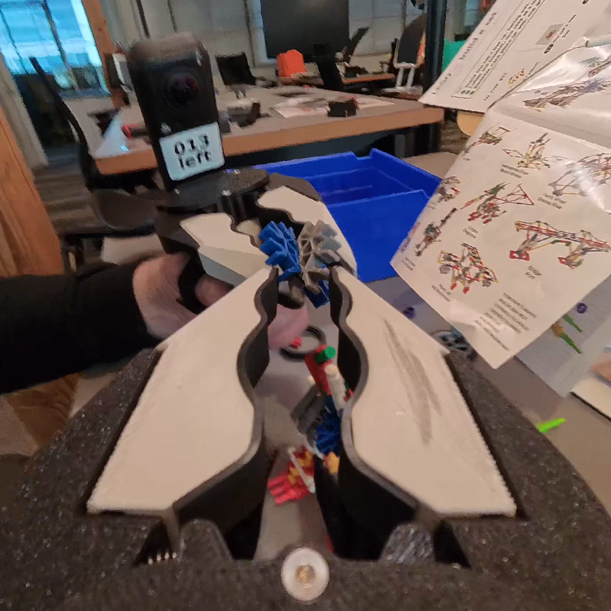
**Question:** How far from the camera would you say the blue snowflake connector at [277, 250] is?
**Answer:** 147 millimeters

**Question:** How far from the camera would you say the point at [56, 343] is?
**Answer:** 349 millimeters

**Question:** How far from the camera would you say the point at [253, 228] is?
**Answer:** 259 millimeters

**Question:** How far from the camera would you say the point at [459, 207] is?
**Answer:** 300 millimeters

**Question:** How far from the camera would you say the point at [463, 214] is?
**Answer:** 293 millimeters

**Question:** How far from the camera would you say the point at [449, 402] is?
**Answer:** 82 millimeters

